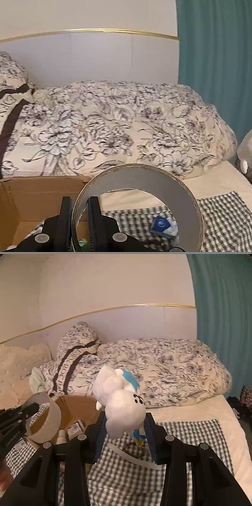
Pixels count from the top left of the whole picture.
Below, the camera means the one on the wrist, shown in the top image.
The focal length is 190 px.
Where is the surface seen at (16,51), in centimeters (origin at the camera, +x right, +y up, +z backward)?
(-68.2, 53.2, -102.4)

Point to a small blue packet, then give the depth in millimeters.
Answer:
[162,224], 424 millimeters

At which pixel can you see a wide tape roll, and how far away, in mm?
[138,214], 474 mm

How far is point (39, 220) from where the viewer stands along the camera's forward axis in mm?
395

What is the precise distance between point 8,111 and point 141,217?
51.2 centimetres

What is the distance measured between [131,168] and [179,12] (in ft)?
4.546

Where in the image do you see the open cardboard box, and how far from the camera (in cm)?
[1,220], 29.6 cm

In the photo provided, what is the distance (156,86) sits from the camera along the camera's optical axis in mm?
894

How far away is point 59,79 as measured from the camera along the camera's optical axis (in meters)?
1.147

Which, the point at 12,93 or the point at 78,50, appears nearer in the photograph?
the point at 12,93

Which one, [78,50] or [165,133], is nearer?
[165,133]

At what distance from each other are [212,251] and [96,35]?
121.4 centimetres

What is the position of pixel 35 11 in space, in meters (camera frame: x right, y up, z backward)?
(-0.521, 0.789, -0.964)

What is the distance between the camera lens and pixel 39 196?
371 millimetres

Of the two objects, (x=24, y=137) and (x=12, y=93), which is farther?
(x=12, y=93)

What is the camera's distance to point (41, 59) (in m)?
1.080

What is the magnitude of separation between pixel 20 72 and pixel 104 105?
1.534 feet

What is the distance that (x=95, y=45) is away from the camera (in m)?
1.116

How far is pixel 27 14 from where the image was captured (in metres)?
0.957

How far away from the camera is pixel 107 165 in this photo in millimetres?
527
